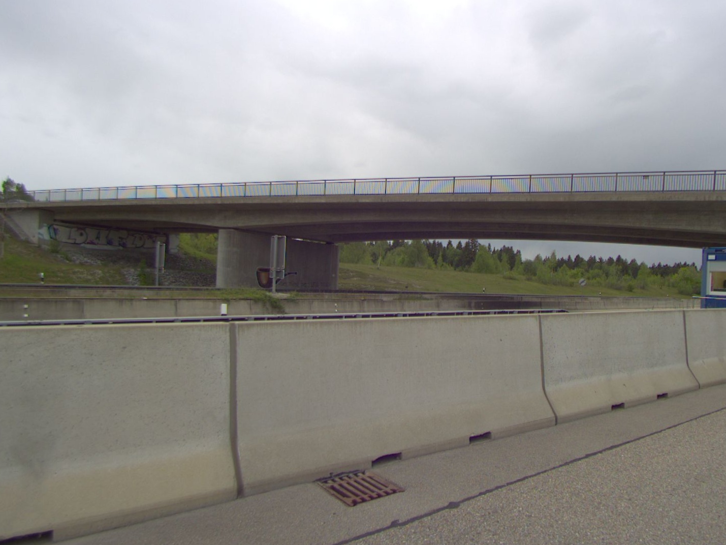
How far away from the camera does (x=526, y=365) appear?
532 cm

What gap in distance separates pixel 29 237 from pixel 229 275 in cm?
2457

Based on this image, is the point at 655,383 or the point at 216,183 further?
the point at 216,183

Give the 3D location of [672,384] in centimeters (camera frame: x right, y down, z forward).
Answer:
(443, 153, 687)

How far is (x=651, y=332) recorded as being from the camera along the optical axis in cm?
688

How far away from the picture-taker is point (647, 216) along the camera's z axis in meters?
30.0

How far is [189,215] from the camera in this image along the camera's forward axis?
1832 inches

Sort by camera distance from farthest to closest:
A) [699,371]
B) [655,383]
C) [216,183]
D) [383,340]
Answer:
[216,183]
[699,371]
[655,383]
[383,340]

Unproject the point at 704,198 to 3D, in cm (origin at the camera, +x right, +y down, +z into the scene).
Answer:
(1911, -401, 2704)

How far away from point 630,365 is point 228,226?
135ft

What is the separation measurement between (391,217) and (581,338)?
1257 inches

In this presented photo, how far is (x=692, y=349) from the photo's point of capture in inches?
295

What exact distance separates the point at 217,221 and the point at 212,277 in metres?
10.2

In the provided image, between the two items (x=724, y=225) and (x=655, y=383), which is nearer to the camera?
(x=655, y=383)

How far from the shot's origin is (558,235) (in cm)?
4181

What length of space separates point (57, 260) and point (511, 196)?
43048 mm

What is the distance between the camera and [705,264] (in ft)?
58.1

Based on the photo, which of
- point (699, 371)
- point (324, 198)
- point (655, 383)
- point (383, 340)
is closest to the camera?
point (383, 340)

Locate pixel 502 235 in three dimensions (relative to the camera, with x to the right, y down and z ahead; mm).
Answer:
(12422, -3211, 43884)

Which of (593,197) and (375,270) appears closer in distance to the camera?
(593,197)

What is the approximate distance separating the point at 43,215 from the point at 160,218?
51.8 feet

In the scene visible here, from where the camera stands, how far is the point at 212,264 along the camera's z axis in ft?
208

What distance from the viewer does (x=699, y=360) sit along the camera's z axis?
24.8 feet
